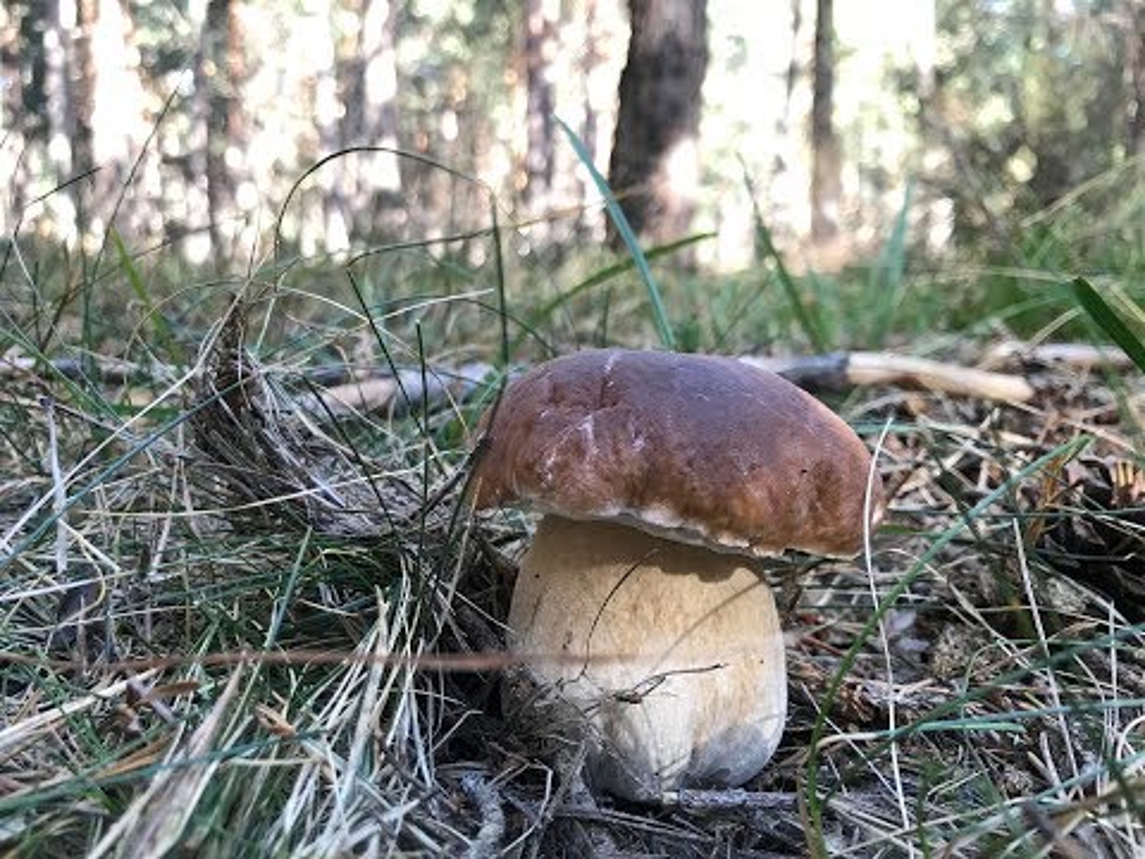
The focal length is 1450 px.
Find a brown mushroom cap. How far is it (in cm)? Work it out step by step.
Location: (678, 454)
Edge pixels: (487, 421), (879, 483)
Apparent span = √((879 − 487)² + (483 − 421)²) = 397 px
Real span ≈ 9.2 cm
Distance from the camera = focal length × real span ÷ apparent span = 1450 × 9.2 ÷ 397 = 33.6 cm
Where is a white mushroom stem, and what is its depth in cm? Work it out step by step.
Location: (650, 657)
Edge pixels: (530, 547), (764, 762)
Apparent span = √((764 − 530)² + (762 − 547)²) = 318 px
Real span ≈ 7.9 cm
Distance from the camera = focal length × real span ÷ apparent span = 1450 × 7.9 ÷ 318 = 36.0 cm
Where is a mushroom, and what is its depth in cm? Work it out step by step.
Location: (664, 554)
Edge pixels: (654, 798), (673, 354)
Apparent span = √((673 − 654)² + (798 − 354)²) = 444 px
Real span ≈ 10.7 cm
Distance from the camera = focal length × real span ÷ apparent span = 1450 × 10.7 ÷ 444 = 34.9 cm
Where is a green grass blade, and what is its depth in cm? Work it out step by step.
Location: (626, 235)
Edge pixels: (559, 118), (673, 347)
Apparent span = √((673 − 559)² + (347 − 118)²) = 256 px
Real span ≈ 8.6 cm
Distance from the camera = focal length × real span ÷ apparent span = 1450 × 8.6 ÷ 256 = 48.7 cm
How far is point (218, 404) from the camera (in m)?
0.39
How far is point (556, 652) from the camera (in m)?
0.36
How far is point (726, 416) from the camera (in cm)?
33.5
